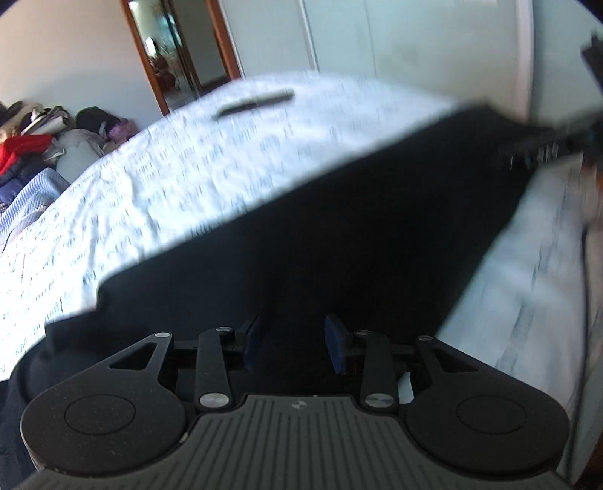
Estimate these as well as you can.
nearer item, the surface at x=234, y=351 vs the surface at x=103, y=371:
the surface at x=103, y=371
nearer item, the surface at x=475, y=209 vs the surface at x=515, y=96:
the surface at x=475, y=209
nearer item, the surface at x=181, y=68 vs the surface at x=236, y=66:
the surface at x=236, y=66
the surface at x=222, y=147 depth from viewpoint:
38 centimetres
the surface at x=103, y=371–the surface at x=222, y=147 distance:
37 centimetres
